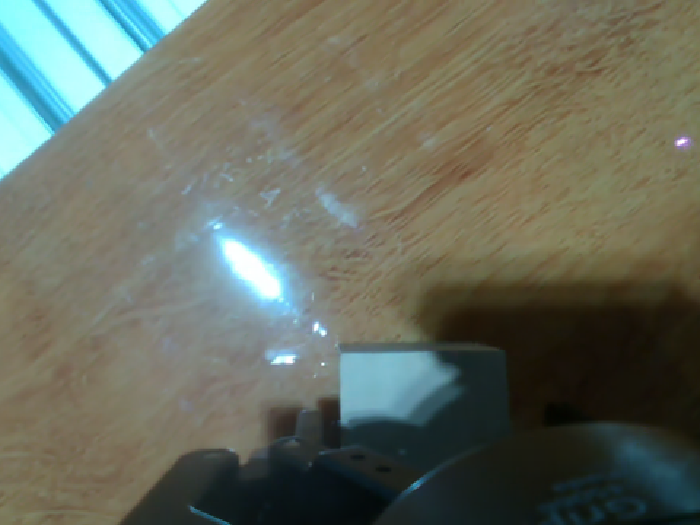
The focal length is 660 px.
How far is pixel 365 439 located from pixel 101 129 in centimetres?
15.1

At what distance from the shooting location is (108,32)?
9.69 inches

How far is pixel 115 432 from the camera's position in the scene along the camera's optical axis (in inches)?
9.41

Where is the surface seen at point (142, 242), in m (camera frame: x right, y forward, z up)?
(-0.077, 0.242, 0.007)

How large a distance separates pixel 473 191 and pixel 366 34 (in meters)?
0.070

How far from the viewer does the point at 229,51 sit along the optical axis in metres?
0.245

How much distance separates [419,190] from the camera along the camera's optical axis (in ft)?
0.801

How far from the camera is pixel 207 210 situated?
0.243 m

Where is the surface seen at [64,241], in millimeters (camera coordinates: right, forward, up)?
(-106, 242, 8)

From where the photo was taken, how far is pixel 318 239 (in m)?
0.243

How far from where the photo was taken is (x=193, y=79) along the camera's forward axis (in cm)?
24.4

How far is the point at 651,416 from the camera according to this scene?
0.242m

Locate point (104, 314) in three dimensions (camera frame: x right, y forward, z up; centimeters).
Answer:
(-9.1, 24.1, -1.9)

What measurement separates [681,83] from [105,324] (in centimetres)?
22.8

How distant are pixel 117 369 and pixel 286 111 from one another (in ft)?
0.375

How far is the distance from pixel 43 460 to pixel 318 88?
0.560ft

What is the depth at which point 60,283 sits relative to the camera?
0.241m

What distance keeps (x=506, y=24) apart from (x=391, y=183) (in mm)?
72
